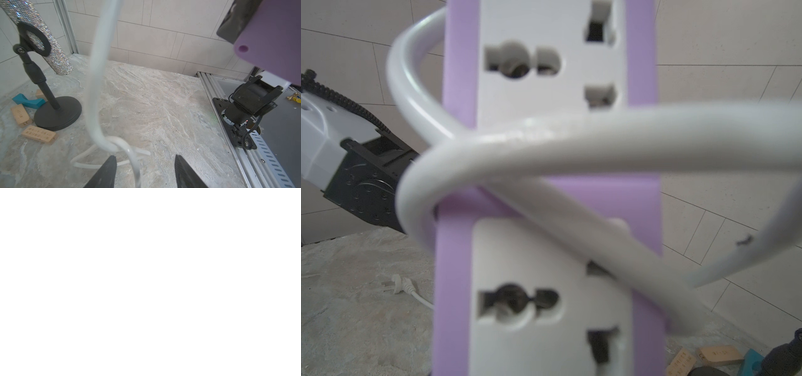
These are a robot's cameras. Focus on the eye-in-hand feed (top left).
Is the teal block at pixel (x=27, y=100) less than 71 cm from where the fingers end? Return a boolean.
true

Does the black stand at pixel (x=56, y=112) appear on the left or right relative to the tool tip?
From what I can see, left.

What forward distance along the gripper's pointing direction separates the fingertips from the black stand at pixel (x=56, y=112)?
Roughly 0.187 m.

